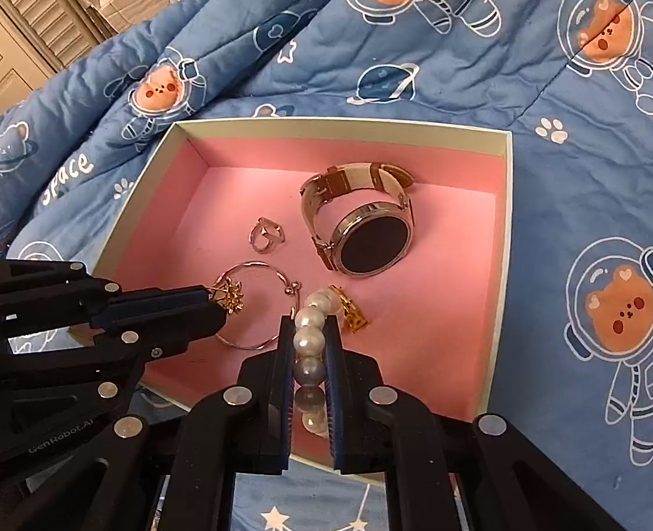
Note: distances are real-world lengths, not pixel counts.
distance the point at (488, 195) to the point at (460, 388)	10.2 cm
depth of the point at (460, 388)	14.7 cm
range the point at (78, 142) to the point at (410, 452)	33.4 cm
